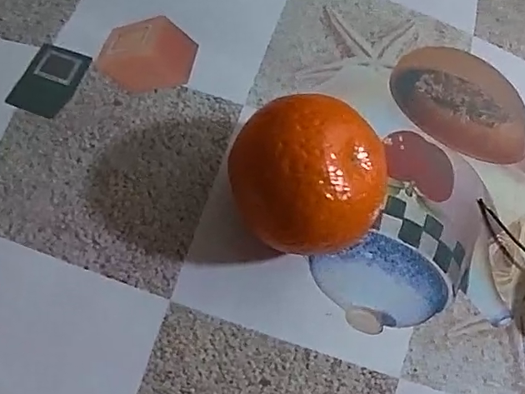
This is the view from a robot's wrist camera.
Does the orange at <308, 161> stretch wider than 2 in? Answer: No.
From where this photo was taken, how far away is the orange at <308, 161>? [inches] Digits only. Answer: 4
